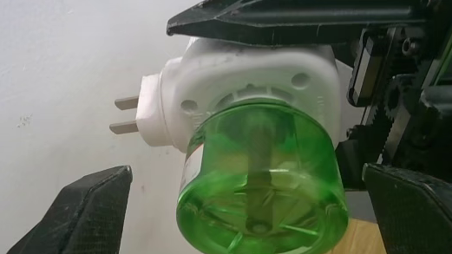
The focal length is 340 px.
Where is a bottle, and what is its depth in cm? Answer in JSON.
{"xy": [259, 199], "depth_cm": 8.9}
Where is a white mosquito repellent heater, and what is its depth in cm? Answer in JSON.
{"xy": [238, 79], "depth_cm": 9.9}
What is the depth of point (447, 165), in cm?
10.0
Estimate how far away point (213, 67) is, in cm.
9.9
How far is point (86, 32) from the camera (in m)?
0.261
